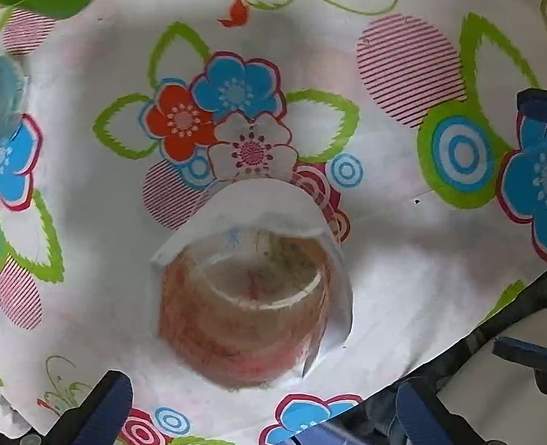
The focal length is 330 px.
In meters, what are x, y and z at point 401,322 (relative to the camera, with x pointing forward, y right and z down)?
(0.165, 0.072, 0.053)

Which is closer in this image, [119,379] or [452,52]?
[119,379]

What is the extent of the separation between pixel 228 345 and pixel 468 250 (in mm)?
136

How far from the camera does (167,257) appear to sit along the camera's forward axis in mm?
85

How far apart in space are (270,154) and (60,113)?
0.13 meters

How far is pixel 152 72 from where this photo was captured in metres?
0.15

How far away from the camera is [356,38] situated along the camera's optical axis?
0.14 m

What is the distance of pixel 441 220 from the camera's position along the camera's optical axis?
152 mm

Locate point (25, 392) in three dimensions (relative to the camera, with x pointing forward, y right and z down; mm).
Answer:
(204, -232, 145)

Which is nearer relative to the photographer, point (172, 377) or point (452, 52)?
point (452, 52)

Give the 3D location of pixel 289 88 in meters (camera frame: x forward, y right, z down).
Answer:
(0.145, 0.008, -0.064)

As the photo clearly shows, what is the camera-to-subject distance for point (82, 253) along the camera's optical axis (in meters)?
0.17

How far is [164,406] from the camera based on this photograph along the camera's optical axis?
7.48 inches

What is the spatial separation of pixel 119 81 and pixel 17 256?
0.14 m

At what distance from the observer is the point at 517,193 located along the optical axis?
0.14 metres

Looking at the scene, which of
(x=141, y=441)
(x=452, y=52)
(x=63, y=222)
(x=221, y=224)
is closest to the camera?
(x=221, y=224)

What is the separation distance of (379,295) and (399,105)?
97mm

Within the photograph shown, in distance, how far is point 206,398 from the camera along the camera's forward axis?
0.607 feet

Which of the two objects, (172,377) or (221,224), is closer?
(221,224)

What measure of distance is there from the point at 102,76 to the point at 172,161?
0.07 m

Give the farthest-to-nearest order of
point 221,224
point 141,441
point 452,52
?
point 141,441 > point 452,52 > point 221,224

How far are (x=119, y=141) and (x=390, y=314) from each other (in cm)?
17.3

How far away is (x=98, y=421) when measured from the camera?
0.08 metres
